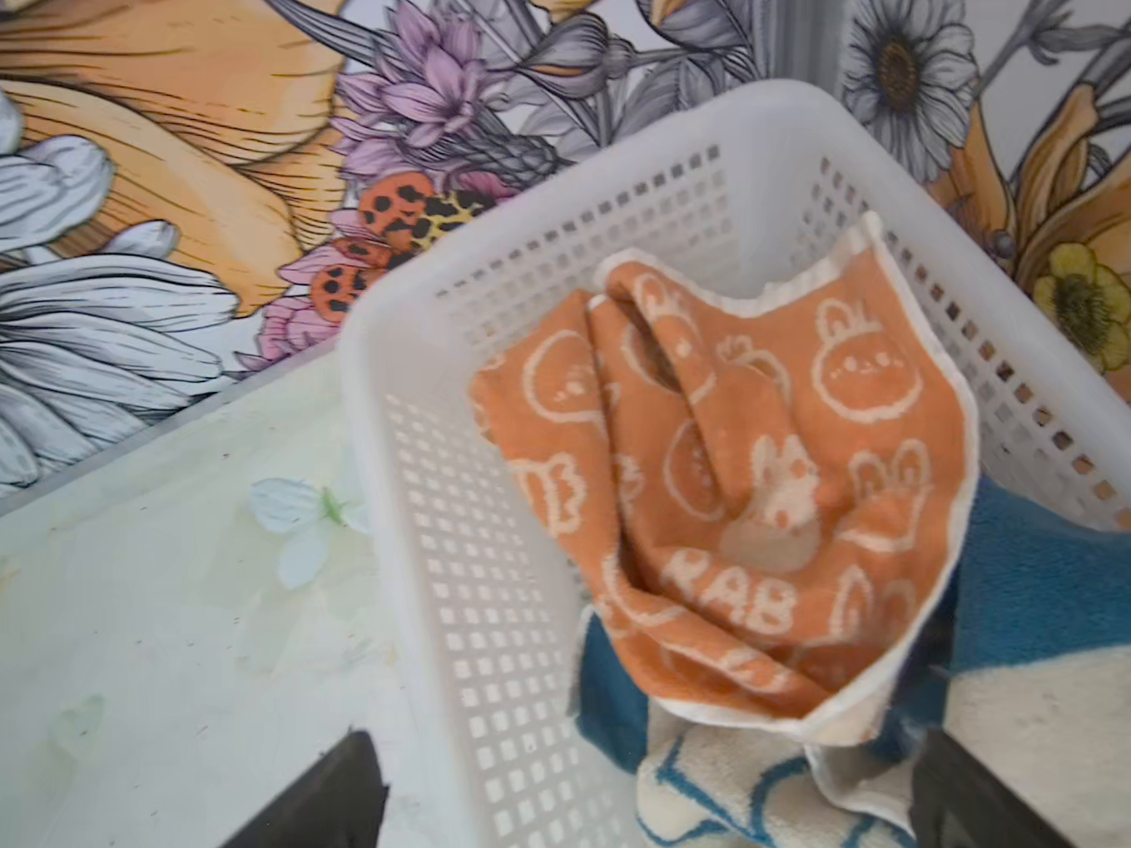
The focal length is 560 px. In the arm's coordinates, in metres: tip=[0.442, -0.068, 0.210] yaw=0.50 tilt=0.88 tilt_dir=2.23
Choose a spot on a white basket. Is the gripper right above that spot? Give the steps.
White basket: pixel (468, 607)
Where the gripper would land: (705, 725)
Offset right in the picture ≈ -0.097 m
Offset up in the picture ≈ 0.043 m
Picture right, in the arm's axes = (cos(yaw), sin(yaw)) = (cos(0.50), sin(0.50)) = (0.878, 0.479)
Picture up, in the arm's axes = (-sin(yaw), cos(yaw)) = (-0.479, 0.878)
Move = offset right × picture right + offset up × picture up = -0.097 × (0.878, 0.479) + 0.043 × (-0.479, 0.878) = (-0.106, -0.009) m
Target = tip + move = (0.442, -0.068) + (-0.106, -0.009) = (0.336, -0.077) m
Distance to move = √((-0.106)² + (-0.009)²) = 0.106 m
Lined up (within 0.02 m)? 0.106 ≥ 0.02, so no
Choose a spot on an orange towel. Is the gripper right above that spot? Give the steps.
Orange towel: pixel (726, 467)
Where the gripper would land: (705, 725)
Offset right in the picture ≈ 0.014 m
Offset up in the picture ≈ 0.101 m
Picture right, in the arm's axes = (cos(yaw), sin(yaw)) = (cos(0.50), sin(0.50)) = (0.878, 0.479)
Picture up, in the arm's axes = (-sin(yaw), cos(yaw)) = (-0.479, 0.878)
Move = offset right × picture right + offset up × picture up = 0.014 × (0.878, 0.479) + 0.101 × (-0.479, 0.878) = (-0.036, 0.095) m
Target = tip + move = (0.442, -0.068) + (-0.036, 0.095) = (0.406, 0.027) m
Distance to move = √((-0.036)² + 0.095²) = 0.102 m
Lined up (within 0.02 m)? 0.102 ≥ 0.02, so no
